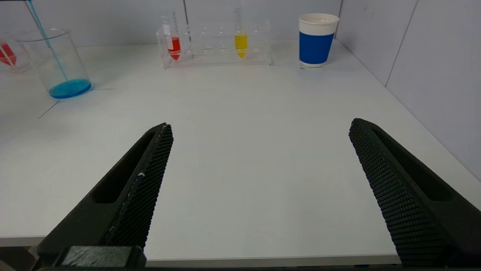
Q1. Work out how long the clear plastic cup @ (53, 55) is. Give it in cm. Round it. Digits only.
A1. 12

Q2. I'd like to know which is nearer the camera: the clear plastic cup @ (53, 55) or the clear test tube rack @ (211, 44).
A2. clear plastic cup

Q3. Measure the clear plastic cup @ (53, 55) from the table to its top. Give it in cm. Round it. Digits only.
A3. 11

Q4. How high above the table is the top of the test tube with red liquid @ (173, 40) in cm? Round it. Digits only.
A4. 8

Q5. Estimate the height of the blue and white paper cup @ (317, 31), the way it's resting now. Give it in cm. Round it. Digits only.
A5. 9

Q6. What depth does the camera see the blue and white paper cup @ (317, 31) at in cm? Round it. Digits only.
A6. 46

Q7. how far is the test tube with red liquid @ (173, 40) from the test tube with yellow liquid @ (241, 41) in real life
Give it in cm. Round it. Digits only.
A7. 14

